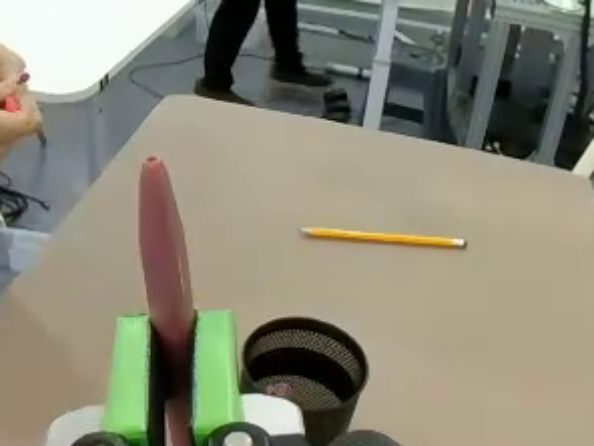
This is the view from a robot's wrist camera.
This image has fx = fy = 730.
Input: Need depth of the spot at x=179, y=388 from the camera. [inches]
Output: 5.7 in
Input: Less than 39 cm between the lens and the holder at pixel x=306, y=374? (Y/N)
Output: N
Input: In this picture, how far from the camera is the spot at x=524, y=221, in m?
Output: 0.844 m
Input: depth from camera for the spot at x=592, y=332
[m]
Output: 0.689 m
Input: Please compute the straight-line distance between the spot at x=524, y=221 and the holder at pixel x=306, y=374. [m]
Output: 0.435 m
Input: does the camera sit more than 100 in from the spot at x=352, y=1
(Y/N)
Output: Y
